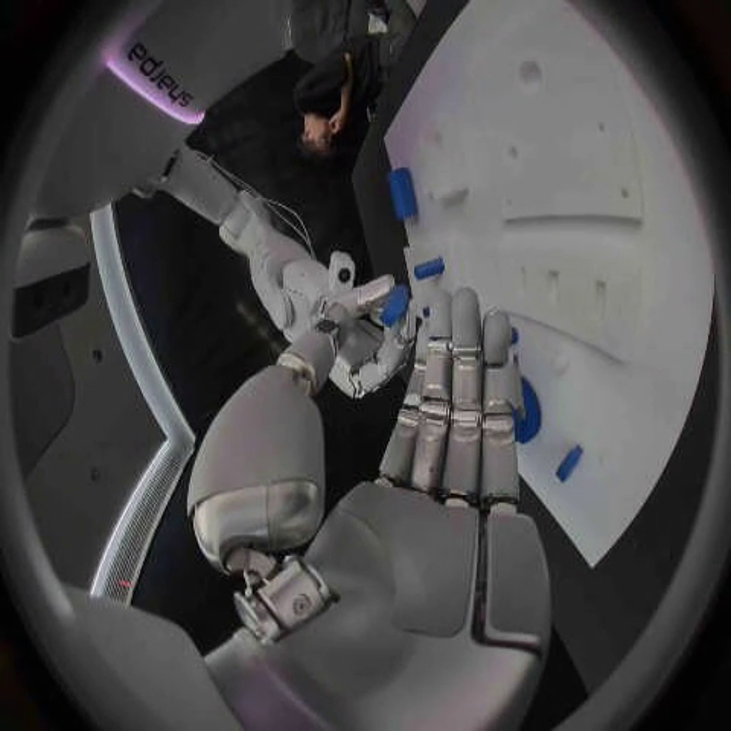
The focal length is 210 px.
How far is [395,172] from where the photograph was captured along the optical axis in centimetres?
23.9

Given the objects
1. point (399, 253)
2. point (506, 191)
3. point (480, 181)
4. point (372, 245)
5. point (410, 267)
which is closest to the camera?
point (506, 191)

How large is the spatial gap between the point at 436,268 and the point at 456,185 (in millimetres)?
87

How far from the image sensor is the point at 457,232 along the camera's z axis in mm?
202

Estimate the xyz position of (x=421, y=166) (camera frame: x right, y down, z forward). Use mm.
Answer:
(68, -207, 211)

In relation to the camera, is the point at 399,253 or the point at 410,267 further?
the point at 399,253

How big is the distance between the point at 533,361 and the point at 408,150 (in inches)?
10.52

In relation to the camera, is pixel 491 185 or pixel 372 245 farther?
pixel 372 245

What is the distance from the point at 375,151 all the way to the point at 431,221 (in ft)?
0.733

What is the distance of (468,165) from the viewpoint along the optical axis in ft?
0.472

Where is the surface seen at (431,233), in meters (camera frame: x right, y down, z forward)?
(0.088, -0.149, 0.257)

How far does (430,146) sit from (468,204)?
0.236 ft

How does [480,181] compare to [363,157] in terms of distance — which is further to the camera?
[363,157]

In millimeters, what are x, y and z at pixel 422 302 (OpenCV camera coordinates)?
(91, -87, 334)

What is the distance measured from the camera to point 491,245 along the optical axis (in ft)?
0.525

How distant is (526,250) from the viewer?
0.398ft

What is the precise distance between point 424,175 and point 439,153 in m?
0.050

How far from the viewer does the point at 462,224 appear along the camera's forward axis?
190mm

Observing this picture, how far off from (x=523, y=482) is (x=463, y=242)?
0.822 feet

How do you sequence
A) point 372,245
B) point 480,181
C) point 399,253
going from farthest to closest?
point 372,245
point 399,253
point 480,181

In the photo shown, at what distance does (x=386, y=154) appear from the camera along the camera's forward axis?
0.296 m

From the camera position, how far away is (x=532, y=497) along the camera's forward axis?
0.623 feet

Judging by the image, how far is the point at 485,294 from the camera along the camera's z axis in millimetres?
188
